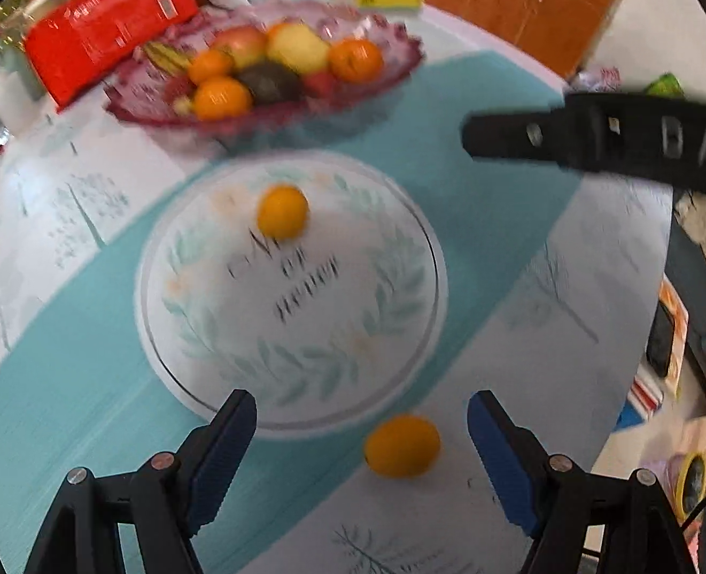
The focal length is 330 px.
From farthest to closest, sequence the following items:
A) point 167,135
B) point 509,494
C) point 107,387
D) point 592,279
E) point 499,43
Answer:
point 499,43 → point 167,135 → point 592,279 → point 107,387 → point 509,494

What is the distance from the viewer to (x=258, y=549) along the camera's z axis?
0.129 metres

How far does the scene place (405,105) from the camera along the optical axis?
28.7 centimetres

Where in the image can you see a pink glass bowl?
[392,81]

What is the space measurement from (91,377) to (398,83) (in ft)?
0.917

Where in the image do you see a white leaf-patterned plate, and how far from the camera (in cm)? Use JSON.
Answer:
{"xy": [387, 332], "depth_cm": 18.9}

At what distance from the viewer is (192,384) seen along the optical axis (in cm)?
16.4

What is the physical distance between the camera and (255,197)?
22.2 cm

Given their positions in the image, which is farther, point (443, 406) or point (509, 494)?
point (443, 406)

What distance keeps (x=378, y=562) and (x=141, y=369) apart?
0.176 m

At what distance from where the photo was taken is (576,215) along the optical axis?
25.3 cm

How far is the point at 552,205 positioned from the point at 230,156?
0.279 m

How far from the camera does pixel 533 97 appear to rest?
345 mm

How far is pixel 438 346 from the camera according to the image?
0.616ft

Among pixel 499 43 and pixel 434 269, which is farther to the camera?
pixel 499 43

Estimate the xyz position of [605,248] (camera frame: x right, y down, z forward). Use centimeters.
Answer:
(23.6, -4.1, 24.1)

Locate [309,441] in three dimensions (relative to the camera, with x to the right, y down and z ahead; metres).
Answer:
(-0.023, 0.081, 0.159)

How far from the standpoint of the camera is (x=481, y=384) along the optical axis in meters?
0.180
